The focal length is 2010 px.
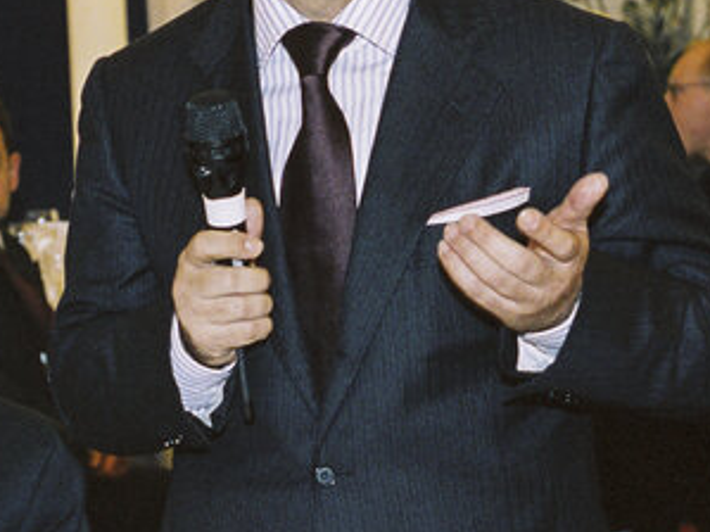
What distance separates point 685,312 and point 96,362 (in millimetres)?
555

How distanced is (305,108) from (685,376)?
433 mm

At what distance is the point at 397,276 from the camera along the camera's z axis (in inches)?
72.1

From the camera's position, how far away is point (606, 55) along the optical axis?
189 cm

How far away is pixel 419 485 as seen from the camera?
184 cm

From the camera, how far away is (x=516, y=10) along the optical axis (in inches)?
76.0

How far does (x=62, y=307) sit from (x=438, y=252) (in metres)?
0.52

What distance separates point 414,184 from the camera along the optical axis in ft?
6.05

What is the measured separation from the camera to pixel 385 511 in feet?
6.05

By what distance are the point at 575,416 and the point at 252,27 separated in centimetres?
49

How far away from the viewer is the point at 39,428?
2.46 meters

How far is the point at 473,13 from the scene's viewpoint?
1.93m

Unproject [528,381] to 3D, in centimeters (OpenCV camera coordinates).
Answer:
(15, 10, 180)

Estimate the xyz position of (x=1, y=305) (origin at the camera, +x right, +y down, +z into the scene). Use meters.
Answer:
(-0.78, 0.09, 4.39)

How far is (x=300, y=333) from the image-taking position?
6.17 feet

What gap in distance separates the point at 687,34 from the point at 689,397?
6090 mm

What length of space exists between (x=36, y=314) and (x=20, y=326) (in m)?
0.14

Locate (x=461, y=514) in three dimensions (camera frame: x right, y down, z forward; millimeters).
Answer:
(97, 226, 1845)
